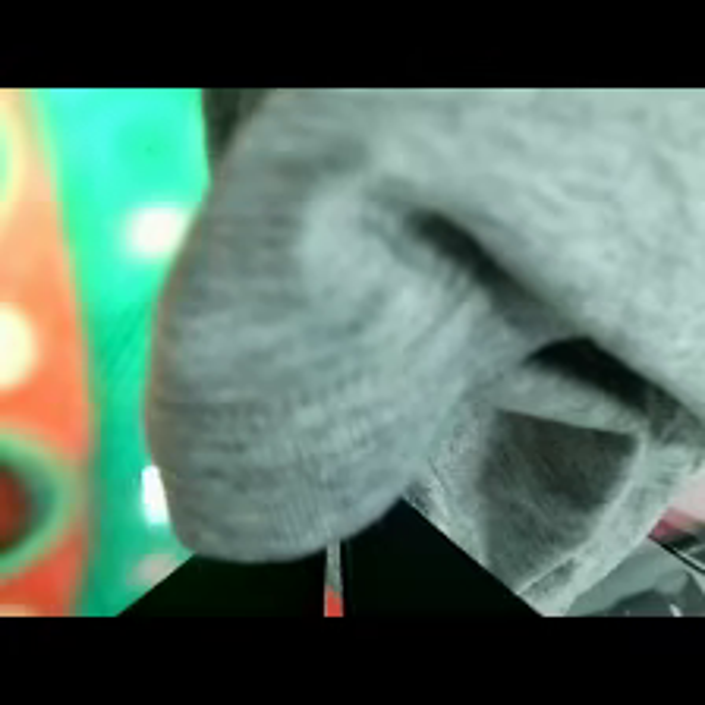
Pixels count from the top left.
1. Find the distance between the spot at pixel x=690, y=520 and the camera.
Roughly 31 centimetres.
